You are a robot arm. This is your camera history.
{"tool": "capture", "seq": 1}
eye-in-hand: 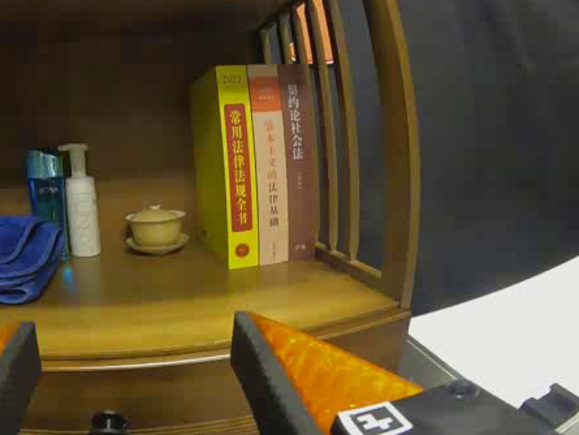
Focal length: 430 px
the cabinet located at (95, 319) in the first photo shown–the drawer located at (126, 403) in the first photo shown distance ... 10.0 cm
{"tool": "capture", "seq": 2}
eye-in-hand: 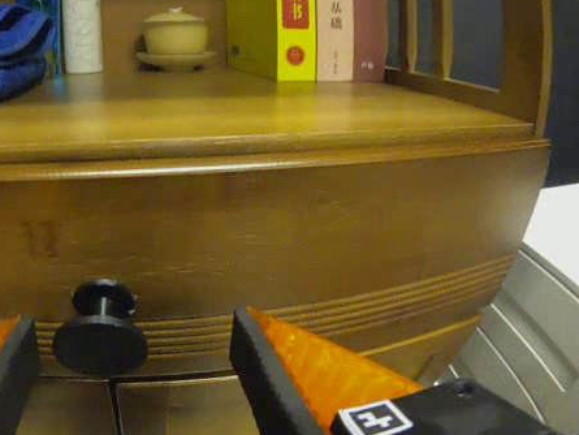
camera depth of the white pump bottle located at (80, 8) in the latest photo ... 36.4 cm
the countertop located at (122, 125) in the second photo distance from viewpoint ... 18.9 cm
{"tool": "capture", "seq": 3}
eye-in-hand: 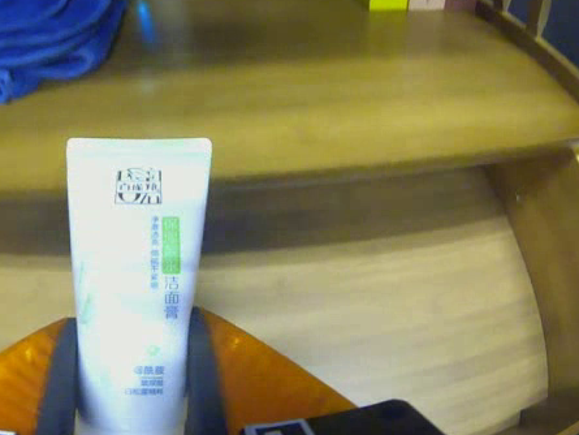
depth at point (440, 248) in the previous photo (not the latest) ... 25.5 cm
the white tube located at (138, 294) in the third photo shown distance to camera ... 11.3 cm
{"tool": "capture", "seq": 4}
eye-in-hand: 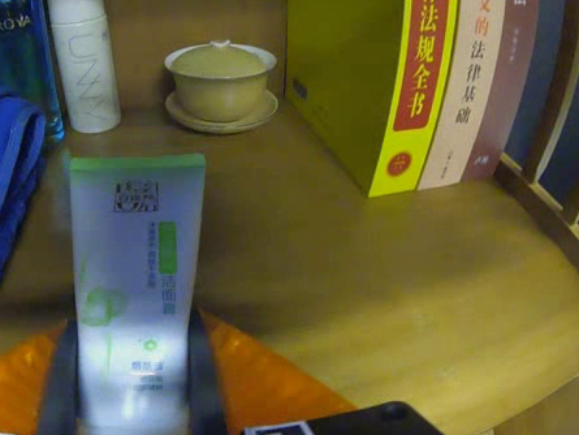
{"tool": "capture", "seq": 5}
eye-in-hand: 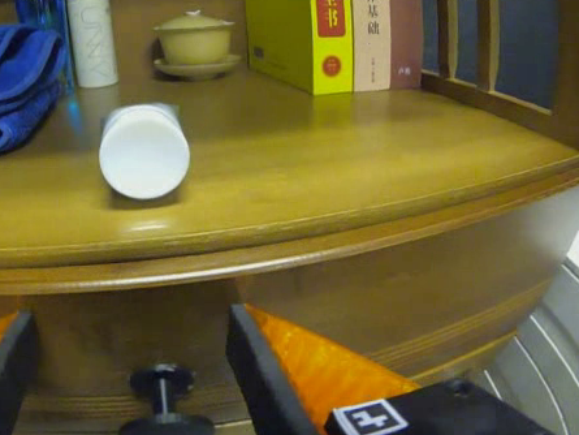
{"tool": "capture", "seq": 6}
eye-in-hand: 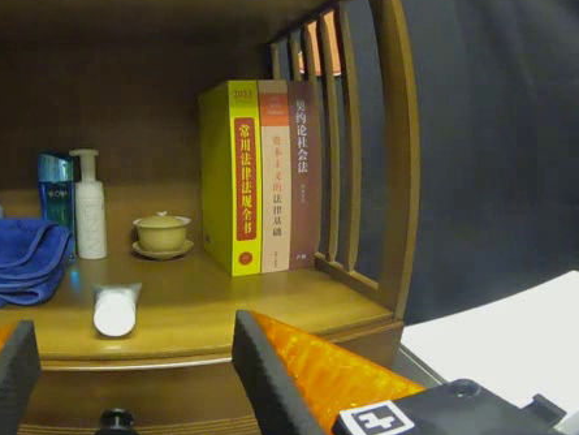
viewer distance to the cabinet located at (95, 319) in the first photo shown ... 36.1 cm
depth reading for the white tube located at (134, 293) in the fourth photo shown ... 11.4 cm
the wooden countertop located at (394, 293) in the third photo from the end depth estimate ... 22.0 cm
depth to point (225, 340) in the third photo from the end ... 12.7 cm
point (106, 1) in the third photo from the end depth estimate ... 27.5 cm
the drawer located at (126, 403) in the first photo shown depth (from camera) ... 31.1 cm
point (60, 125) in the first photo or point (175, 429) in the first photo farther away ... Point (60, 125) in the first photo
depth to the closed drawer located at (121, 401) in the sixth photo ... 32.6 cm
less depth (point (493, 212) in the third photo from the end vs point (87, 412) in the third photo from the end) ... Point (87, 412) in the third photo from the end
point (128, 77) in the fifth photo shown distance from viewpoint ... 42.5 cm
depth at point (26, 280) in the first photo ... 36.8 cm
